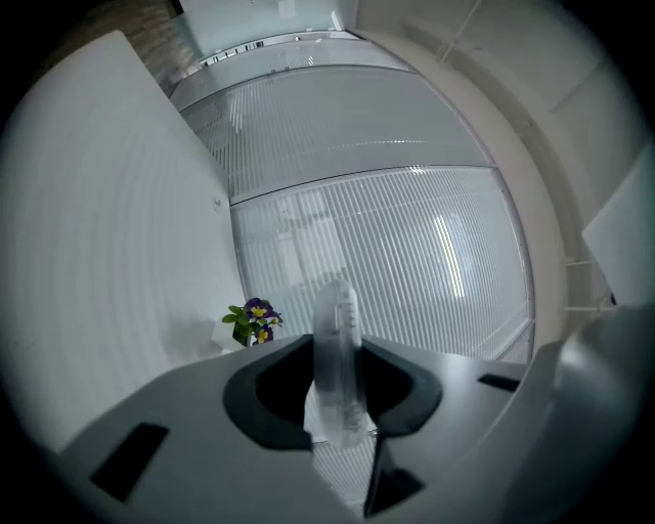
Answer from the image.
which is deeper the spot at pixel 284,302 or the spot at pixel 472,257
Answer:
spot at pixel 472,257
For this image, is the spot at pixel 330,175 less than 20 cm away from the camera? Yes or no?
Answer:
No.
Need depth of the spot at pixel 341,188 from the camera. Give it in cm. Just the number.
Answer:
52.6
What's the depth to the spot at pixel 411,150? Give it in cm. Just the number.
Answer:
56.7
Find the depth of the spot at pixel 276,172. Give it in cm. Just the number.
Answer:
50.7
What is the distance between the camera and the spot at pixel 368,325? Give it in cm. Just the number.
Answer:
50.9
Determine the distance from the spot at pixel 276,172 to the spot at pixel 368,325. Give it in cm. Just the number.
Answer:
64.7
